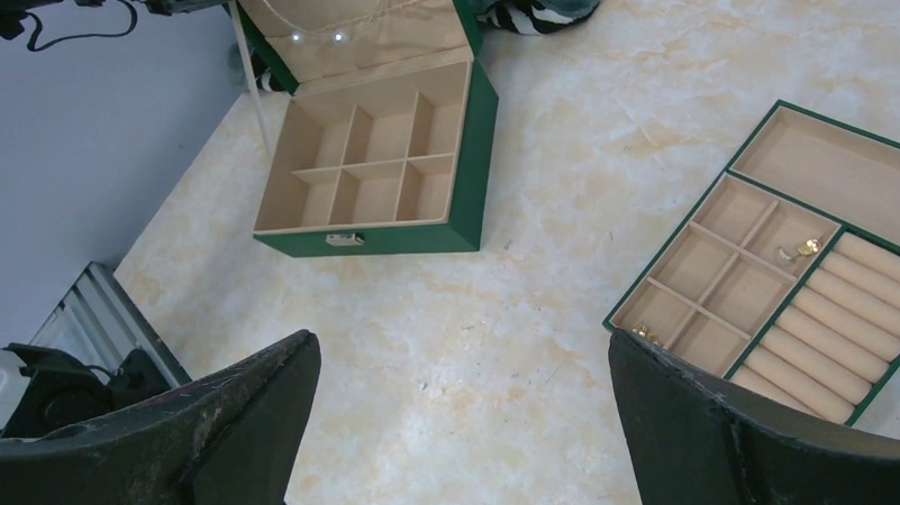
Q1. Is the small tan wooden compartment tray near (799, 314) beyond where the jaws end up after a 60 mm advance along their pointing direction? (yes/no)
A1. Yes.

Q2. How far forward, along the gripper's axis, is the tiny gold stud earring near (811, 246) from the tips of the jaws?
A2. 150 mm.

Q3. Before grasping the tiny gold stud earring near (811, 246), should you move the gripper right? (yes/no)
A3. Yes.

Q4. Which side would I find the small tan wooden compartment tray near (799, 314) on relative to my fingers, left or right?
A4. Right.

